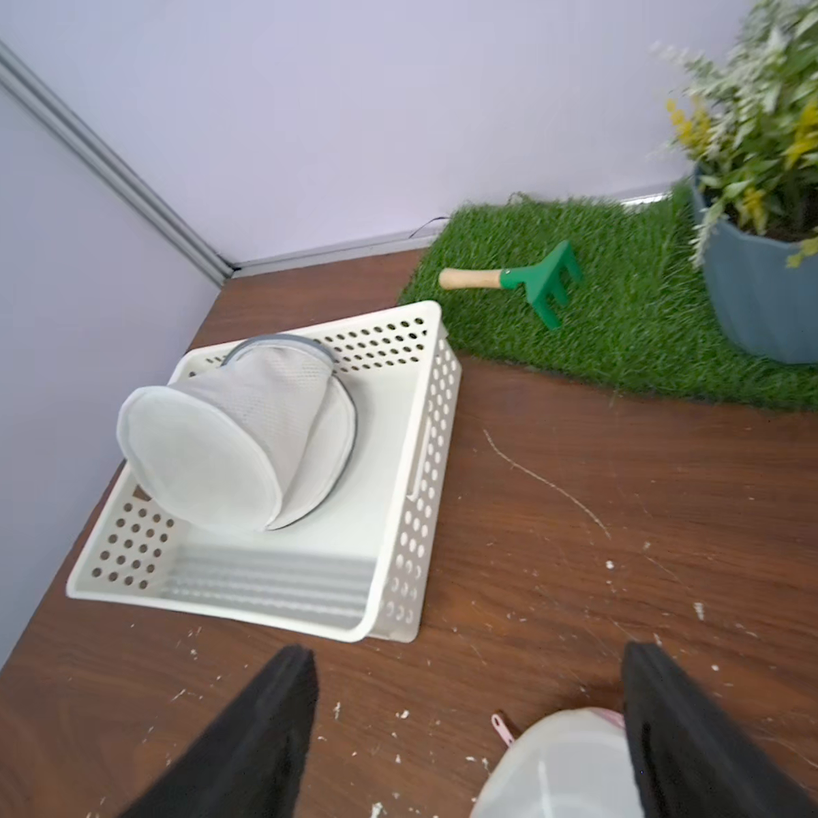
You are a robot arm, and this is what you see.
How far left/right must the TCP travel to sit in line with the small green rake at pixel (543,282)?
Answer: Right 8.3 centimeters
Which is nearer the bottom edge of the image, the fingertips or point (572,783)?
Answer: Point (572,783)
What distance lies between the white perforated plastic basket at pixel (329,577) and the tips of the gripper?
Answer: 34.2 centimeters
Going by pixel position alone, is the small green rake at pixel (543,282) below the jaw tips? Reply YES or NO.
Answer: NO
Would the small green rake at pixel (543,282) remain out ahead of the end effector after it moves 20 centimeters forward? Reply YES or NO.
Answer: YES
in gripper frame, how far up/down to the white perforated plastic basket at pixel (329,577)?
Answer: Down 21.8 centimeters
